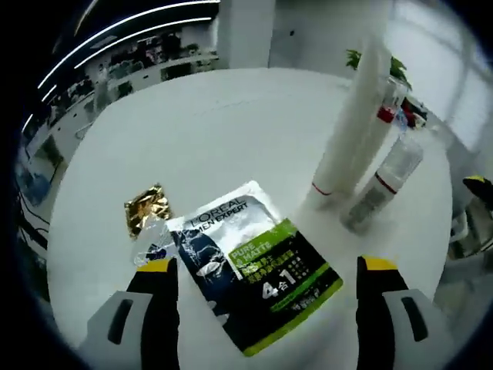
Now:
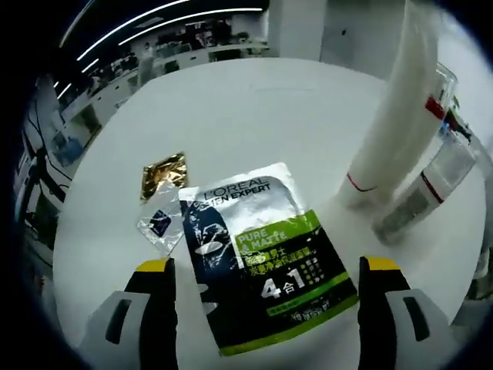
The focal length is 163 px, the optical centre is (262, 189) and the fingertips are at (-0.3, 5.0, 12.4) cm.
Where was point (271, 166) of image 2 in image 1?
[245, 186]
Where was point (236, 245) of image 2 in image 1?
[232, 261]
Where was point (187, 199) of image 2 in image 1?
[176, 229]
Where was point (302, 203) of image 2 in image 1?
[277, 214]
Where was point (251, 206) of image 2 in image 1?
[235, 225]
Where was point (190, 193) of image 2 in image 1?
[177, 223]
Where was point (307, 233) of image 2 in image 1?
[287, 238]
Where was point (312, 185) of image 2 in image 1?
[282, 196]
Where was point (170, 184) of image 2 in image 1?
[155, 217]
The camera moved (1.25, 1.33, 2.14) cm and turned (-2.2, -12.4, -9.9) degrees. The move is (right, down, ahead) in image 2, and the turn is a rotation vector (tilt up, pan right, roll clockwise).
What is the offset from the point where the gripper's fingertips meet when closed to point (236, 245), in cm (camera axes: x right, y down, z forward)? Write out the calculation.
Same point in image 1: (232, 261)
Lens distortion: too large to triangulate
Estimated depth ≈ 12.7 cm
Right of the camera ≈ -2.1 cm
Down from the camera ≈ 4.6 cm
From the fingertips = (right, down, depth) - fingertips = (-2.1, 4.6, 12.7) - (-0.3, 5.0, 12.4) = (-1.8, -0.4, 0.3) cm
Between the fingers? yes
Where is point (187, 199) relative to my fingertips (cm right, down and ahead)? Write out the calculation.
Same point in image 1: (176, 229)
Lens distortion: too large to triangulate
Estimated depth ≈ 15.4 cm
Right of the camera ≈ -7.6 cm
Down from the camera ≈ 1.0 cm
From the fingertips = (right, down, depth) - fingertips = (-7.6, 1.0, 15.4) - (-0.3, 5.0, 12.4) = (-7.3, -4.0, 3.0) cm
Between the fingers? no
